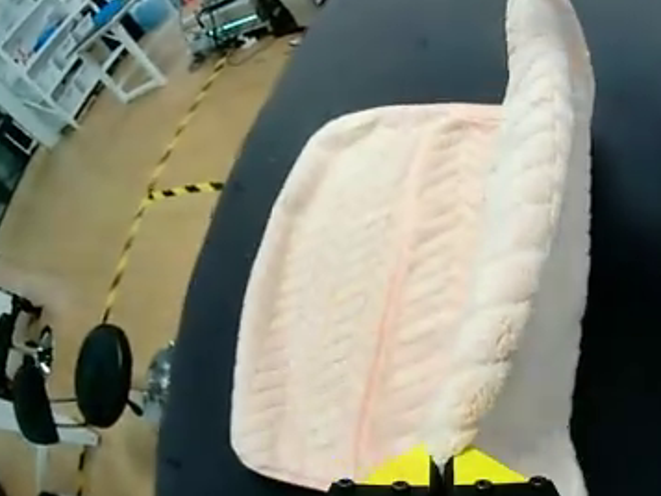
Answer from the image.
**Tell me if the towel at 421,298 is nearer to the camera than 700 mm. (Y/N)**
Y

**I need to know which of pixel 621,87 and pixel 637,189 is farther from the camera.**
pixel 621,87

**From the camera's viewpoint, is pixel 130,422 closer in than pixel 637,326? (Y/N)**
N

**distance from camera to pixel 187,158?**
1790 mm

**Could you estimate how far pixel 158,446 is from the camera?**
312 mm

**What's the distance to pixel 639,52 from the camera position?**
302 mm

